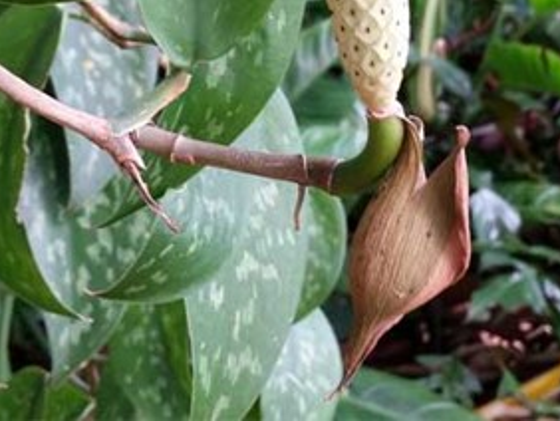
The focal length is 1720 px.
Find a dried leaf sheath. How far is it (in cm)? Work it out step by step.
Position in the image: (408, 245)
Edges: (344, 386), (457, 128)
Size in pixels = sqrt((457 - 344)^2 + (386 - 128)^2) = 282 px
True size ≈ 5.8 cm
Distance = focal length * true size / size in pixels = 1720 * 5.8 / 282 = 35.4 cm
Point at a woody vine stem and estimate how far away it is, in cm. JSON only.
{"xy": [102, 126], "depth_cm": 39.9}
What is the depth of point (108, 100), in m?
0.543
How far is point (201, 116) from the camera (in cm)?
45.0
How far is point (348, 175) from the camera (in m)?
0.366
